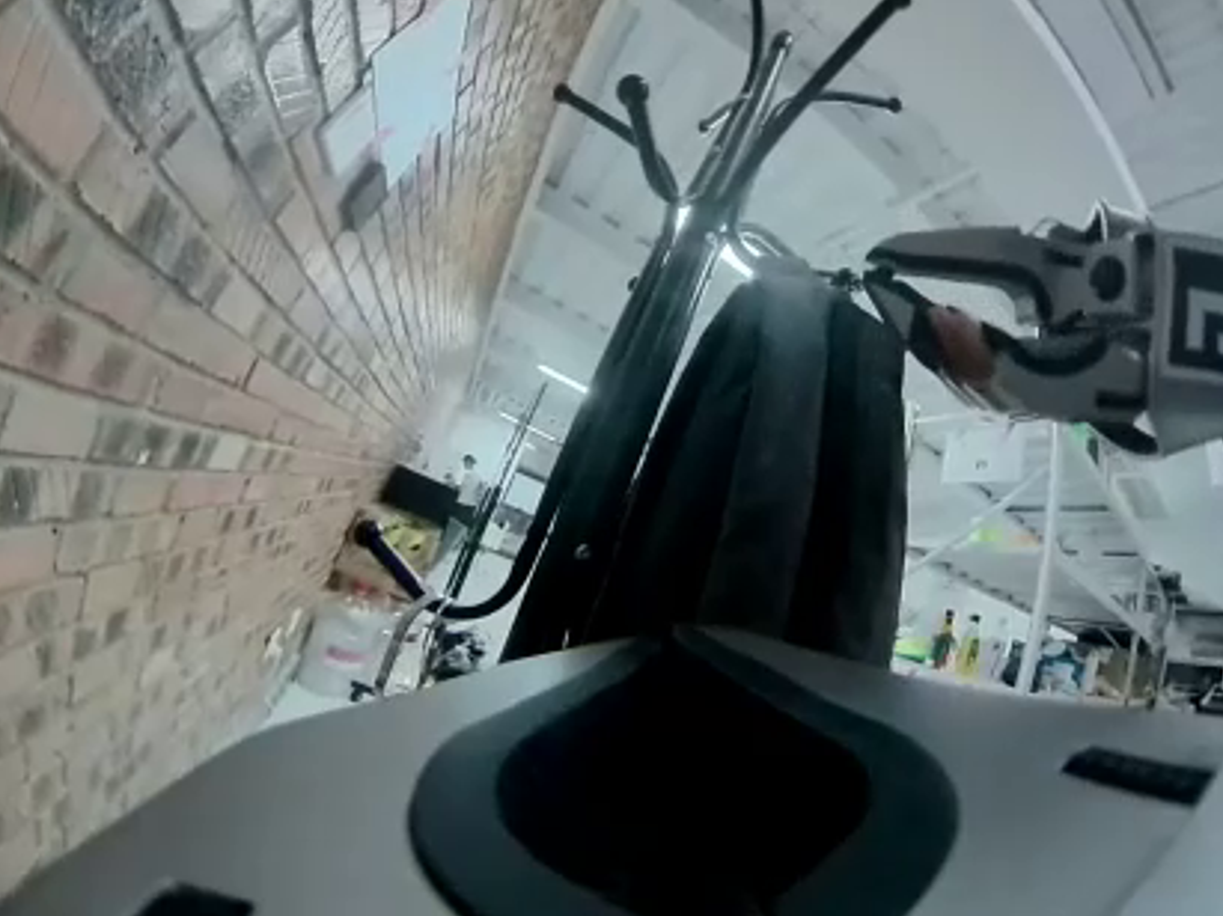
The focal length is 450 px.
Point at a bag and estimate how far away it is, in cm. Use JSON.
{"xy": [751, 447], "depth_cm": 17.4}
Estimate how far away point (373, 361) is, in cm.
105.3
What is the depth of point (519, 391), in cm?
380.5
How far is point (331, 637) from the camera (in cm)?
149.0
